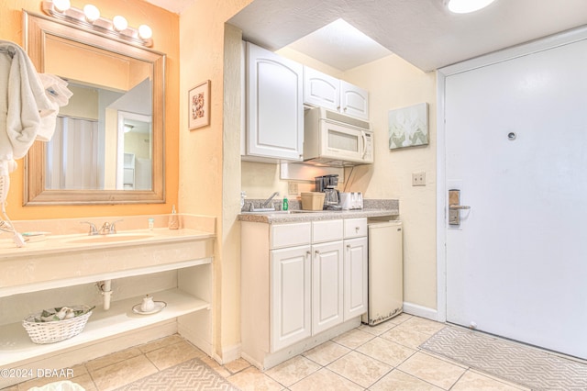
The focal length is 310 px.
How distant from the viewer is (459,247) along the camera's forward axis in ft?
8.29

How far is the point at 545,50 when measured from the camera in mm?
2143

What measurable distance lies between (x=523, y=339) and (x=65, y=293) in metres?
3.06

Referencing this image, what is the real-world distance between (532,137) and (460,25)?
93 cm

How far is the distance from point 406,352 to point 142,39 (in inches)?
111

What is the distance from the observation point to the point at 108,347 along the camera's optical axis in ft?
6.63

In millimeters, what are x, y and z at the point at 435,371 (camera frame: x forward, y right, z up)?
(1842, 840, -1041)

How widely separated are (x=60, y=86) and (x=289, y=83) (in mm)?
1429

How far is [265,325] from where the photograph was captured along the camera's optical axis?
1862 millimetres

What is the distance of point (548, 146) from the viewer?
2115 millimetres

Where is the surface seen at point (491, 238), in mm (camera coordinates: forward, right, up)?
(2359, 1501, -324)

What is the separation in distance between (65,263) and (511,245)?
110 inches

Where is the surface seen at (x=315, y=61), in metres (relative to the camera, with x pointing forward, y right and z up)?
(3.04, 0.21, 1.31)

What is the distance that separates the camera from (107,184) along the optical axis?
2078mm

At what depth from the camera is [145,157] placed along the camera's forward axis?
88.0 inches

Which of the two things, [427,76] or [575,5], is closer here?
[575,5]

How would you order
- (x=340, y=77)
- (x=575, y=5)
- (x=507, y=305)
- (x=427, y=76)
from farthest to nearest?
(x=340, y=77)
(x=427, y=76)
(x=507, y=305)
(x=575, y=5)

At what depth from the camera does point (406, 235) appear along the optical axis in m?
2.80

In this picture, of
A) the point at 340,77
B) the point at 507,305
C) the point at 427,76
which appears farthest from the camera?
the point at 340,77

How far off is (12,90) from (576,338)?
3319 millimetres

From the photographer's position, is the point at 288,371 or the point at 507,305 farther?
the point at 507,305

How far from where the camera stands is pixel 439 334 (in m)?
2.34

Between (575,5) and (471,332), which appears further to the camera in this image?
(471,332)
